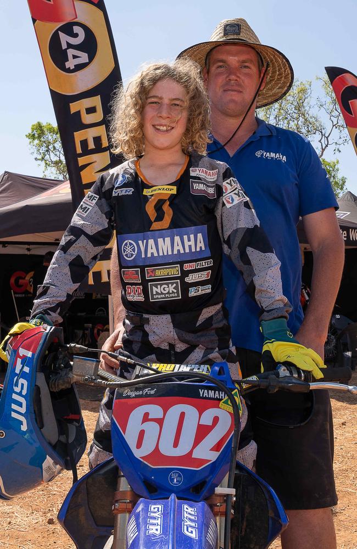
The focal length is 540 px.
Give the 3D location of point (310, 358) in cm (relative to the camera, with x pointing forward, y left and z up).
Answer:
(153, -38, -24)

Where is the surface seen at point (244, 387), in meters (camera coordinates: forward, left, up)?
(1.52, -0.19, -0.32)

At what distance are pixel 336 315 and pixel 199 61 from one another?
316 inches

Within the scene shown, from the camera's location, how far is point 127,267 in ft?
6.38

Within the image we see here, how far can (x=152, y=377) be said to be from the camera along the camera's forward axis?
56.5 inches

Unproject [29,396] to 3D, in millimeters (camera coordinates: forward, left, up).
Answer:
(1569, 437, -358)

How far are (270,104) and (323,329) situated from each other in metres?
1.58

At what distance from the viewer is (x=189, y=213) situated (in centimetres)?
191

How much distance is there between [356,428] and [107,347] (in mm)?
4817

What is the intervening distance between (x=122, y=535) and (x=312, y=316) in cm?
126

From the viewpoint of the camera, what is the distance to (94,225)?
206cm

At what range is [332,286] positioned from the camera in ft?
7.76

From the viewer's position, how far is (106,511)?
173cm

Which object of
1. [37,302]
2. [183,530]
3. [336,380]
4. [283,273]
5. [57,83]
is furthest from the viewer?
[57,83]

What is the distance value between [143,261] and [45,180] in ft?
29.8

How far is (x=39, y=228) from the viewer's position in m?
7.54

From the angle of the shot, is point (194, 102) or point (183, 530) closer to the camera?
point (183, 530)

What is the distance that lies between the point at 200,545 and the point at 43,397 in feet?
2.18

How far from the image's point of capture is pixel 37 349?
1.61 metres

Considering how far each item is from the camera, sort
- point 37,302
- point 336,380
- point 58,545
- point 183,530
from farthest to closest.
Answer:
point 58,545
point 37,302
point 336,380
point 183,530

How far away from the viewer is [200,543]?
1.19 metres

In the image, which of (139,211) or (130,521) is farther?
(139,211)

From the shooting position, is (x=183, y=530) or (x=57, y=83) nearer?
(x=183, y=530)
